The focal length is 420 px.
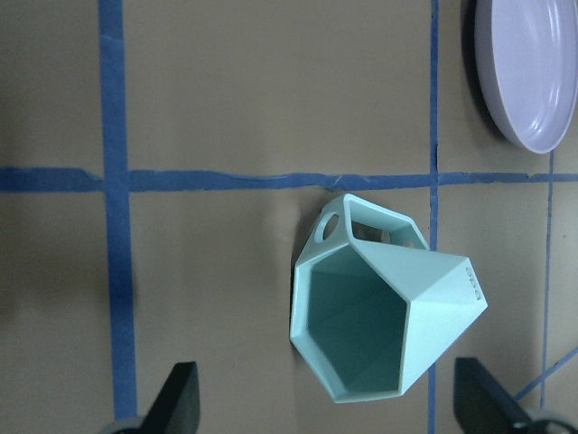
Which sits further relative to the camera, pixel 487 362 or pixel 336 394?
pixel 487 362

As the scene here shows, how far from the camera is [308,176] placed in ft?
0.813

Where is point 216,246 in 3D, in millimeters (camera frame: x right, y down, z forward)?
(-38, 14, 211)

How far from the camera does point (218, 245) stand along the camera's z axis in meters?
0.211

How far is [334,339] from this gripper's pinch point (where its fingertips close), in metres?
0.089

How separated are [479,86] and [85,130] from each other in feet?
1.077

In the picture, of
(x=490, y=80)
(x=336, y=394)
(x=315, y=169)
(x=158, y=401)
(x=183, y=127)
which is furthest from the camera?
(x=490, y=80)

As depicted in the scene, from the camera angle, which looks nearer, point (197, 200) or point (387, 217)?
point (197, 200)

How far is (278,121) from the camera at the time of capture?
0.761ft

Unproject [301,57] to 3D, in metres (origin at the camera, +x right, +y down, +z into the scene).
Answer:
(0.006, -0.092, 0.240)

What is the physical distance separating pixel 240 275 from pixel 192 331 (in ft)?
0.121

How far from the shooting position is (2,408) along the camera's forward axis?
0.512 ft

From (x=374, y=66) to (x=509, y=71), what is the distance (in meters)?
0.191

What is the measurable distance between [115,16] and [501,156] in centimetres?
35.8

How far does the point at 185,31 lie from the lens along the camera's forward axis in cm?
19.5

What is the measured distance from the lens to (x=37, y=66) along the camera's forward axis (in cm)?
15.9

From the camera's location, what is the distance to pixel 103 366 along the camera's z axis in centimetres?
17.9

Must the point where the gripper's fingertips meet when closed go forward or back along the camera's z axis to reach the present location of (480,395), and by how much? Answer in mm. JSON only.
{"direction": "back", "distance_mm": 36}

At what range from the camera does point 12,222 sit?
156 millimetres

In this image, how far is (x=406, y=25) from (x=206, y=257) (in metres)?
0.220

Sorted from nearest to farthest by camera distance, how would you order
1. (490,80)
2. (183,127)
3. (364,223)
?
(183,127)
(364,223)
(490,80)

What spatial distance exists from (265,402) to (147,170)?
0.468ft

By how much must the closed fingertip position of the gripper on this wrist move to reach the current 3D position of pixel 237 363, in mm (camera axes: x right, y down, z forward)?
(-41, 19, 62)

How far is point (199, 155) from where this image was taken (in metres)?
0.203

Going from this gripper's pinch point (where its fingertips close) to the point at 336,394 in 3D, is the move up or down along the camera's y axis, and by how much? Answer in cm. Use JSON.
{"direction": "down", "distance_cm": 3.5}

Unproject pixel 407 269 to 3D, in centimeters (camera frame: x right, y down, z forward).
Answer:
(5.9, 2.6, 21.1)

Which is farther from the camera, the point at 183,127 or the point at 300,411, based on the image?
the point at 300,411
